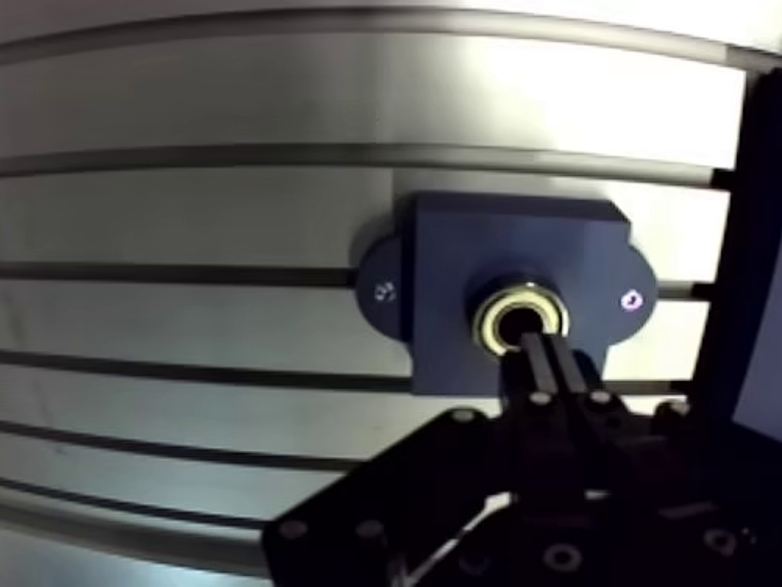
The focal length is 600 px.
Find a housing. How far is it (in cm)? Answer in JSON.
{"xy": [448, 258], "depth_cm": 20.4}
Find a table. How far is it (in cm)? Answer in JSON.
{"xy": [169, 203], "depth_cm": 21.9}
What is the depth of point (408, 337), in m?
0.229
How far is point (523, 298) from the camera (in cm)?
20.2
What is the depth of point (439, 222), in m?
0.198
